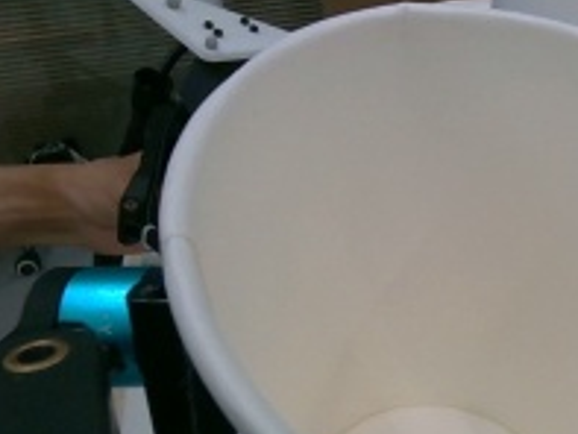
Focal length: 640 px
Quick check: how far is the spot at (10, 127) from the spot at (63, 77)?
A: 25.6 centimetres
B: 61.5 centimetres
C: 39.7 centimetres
A
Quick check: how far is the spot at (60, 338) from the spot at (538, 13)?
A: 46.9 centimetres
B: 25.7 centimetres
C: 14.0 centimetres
B
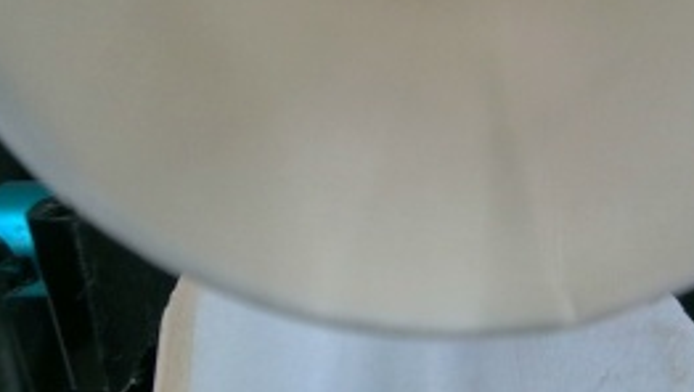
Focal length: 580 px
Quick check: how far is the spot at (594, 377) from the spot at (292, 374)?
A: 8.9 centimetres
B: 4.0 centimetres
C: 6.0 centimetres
A
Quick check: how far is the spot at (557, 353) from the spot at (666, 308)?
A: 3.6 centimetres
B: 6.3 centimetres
A
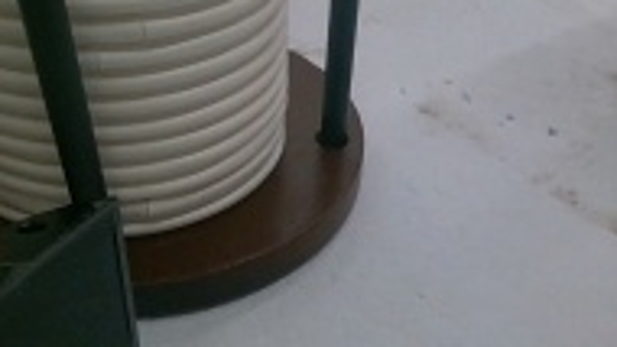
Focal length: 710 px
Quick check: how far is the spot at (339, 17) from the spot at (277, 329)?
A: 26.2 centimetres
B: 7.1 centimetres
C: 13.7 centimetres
B
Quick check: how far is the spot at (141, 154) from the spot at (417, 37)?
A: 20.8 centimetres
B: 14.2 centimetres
B
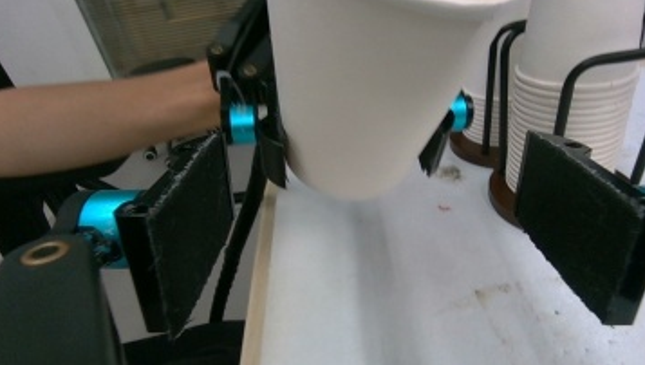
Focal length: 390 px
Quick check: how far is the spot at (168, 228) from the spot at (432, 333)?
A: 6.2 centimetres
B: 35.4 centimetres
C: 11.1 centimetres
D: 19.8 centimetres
D
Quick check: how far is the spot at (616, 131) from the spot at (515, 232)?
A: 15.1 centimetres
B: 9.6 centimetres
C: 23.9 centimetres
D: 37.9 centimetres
B
